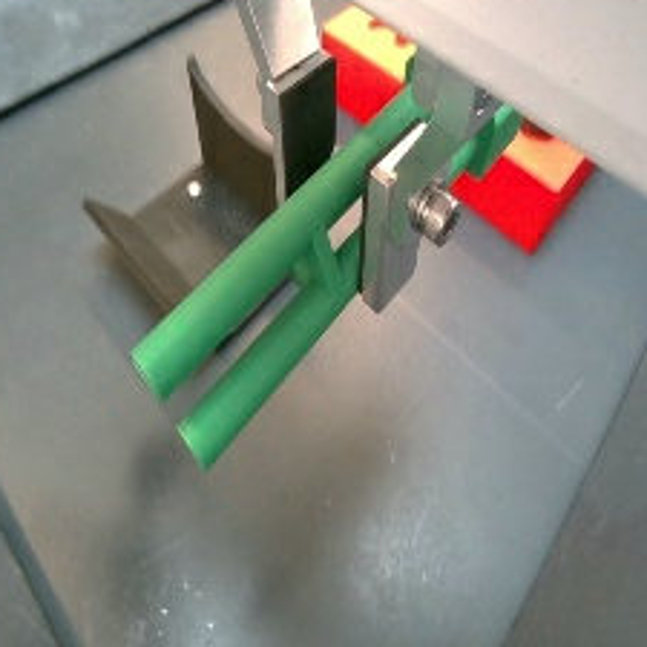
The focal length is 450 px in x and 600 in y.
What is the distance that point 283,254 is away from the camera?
126 millimetres

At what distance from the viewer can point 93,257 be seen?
13.09 inches

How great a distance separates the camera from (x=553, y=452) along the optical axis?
27.2 centimetres

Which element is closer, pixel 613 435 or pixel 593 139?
pixel 593 139

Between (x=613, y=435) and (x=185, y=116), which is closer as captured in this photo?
(x=613, y=435)

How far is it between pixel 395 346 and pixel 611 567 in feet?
0.488

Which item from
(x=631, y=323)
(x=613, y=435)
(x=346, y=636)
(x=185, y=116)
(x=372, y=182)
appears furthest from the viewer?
(x=185, y=116)

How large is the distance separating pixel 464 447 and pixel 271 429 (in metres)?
0.118

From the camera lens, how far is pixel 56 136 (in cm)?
39.5

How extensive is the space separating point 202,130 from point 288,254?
0.847ft

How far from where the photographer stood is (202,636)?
221 mm

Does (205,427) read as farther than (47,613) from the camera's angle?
No

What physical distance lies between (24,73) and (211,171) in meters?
0.202

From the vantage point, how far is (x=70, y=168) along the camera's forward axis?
0.377 meters

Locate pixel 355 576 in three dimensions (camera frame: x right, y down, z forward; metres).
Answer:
(0.017, 0.101, 0.236)

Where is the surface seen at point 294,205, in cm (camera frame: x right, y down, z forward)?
(-0.8, -2.6, 13.0)

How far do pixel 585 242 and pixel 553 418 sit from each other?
0.133 meters

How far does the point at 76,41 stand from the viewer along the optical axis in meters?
0.430

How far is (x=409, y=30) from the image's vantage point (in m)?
0.078

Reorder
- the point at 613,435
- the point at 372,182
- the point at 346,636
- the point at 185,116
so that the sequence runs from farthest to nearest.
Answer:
the point at 185,116 → the point at 613,435 → the point at 346,636 → the point at 372,182

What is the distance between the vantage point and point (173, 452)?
0.869 ft

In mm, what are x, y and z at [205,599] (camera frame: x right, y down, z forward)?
(-61, 107, 229)

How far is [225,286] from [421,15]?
68mm
